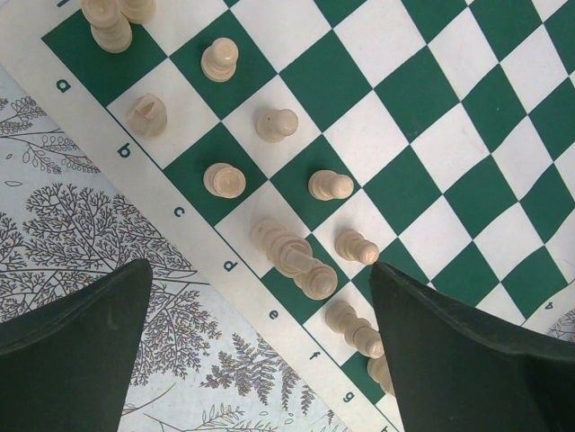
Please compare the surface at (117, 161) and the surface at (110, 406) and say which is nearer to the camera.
The surface at (110, 406)
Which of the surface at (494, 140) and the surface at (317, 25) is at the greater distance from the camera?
The surface at (494, 140)
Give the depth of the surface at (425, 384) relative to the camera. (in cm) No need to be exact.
10 cm
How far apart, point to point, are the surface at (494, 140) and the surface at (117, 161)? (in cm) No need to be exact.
21 cm
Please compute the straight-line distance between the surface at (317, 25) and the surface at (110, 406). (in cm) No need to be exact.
18 cm
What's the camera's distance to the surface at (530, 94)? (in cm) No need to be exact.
24 cm
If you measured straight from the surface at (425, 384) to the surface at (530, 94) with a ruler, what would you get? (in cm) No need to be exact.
21 cm
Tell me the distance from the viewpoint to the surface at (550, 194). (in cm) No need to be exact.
25 cm
